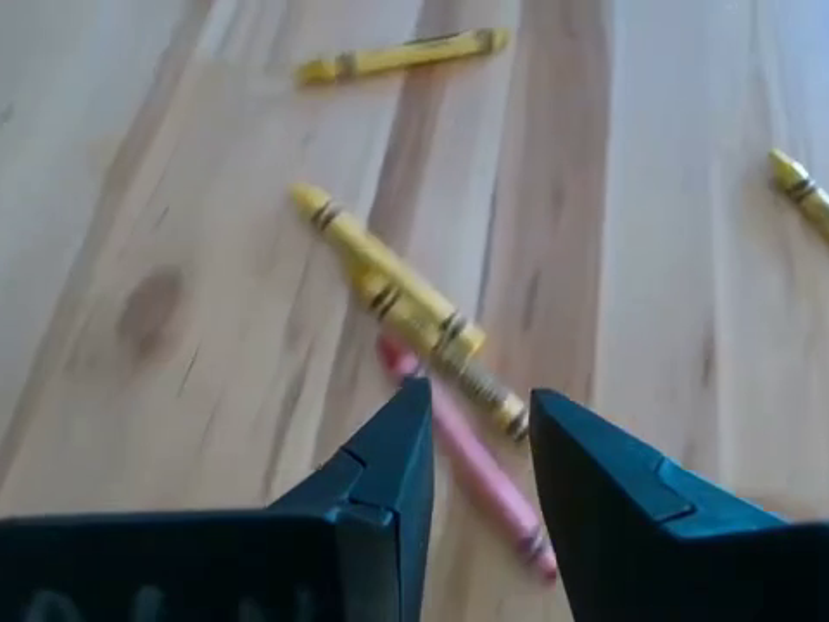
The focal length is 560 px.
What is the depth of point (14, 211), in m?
0.20
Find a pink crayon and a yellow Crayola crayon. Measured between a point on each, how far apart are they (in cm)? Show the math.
Pink crayon: pixel (479, 474), depth ~ 17.8 cm
Yellow Crayola crayon: pixel (356, 63), depth ~ 23.1 cm
Offset across the image ~ 16.1 cm
Depth offset = 23.1 - 17.8 = 5.3 cm
Distance = sqrt(offset across the image**2 + depth offset**2) = sqrt(16.1**2 + 5.3**2) = 16.9 cm
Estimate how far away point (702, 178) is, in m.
0.23
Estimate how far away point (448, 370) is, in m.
0.19
